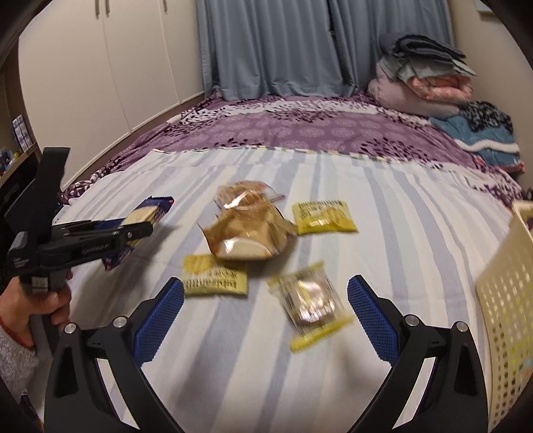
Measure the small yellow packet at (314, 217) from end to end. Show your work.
True size ≈ 7.1 cm
Edge pixels: (294, 219), (350, 215)
Size in the image = √((350 - 294)² + (219 - 215)²) = 56 px
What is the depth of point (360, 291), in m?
0.092
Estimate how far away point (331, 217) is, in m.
0.234
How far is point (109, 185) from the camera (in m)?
0.458
